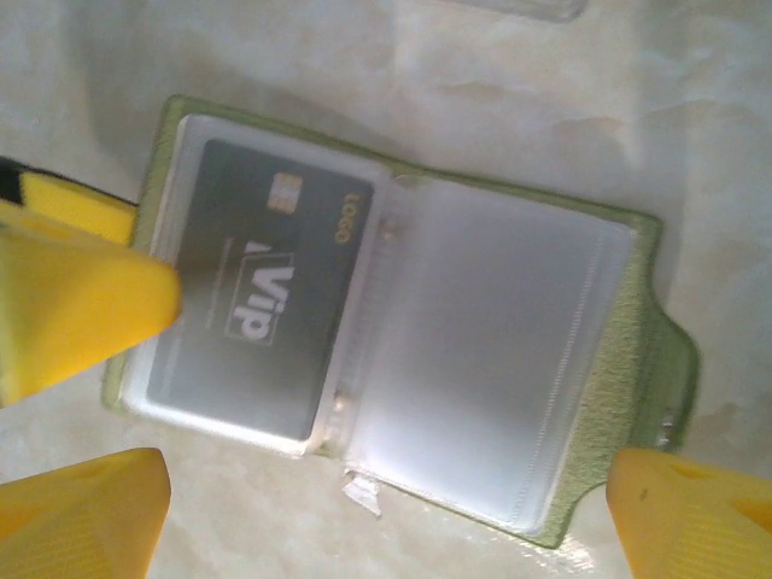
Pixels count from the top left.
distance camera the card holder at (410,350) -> About 15.1 centimetres
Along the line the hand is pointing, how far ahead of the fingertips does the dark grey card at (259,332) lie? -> About 6.0 centimetres
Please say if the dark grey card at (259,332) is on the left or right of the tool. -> Left
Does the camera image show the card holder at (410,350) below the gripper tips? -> No
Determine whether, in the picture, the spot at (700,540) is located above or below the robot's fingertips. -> Below
